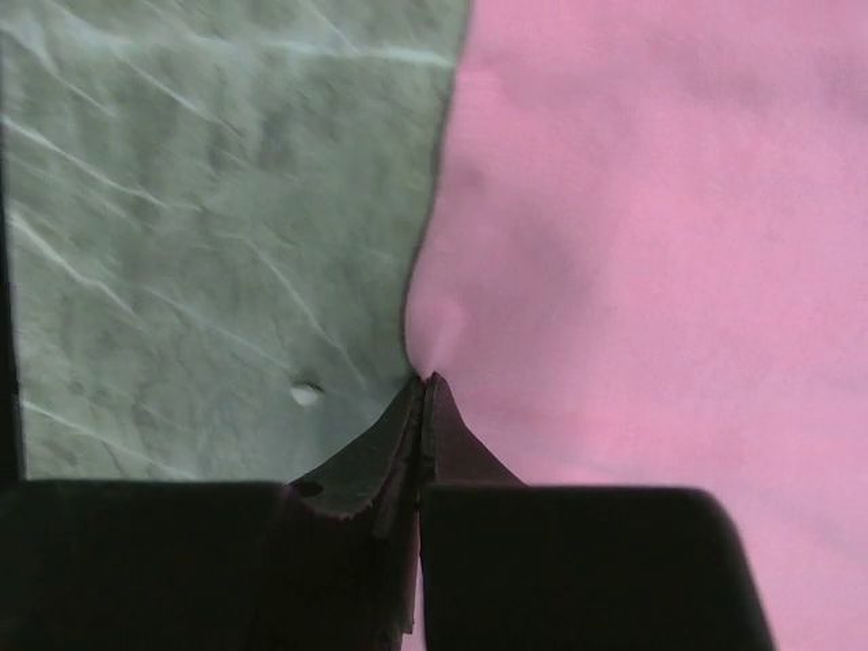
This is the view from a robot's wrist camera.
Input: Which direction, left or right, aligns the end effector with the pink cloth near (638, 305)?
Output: In the photo, the pink cloth near (638, 305) is found to the right of the gripper.
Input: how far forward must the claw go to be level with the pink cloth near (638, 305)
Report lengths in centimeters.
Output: Only counting the approach direction, the pink cloth near (638, 305) is forward of the fingertip plane by 1.4 cm.
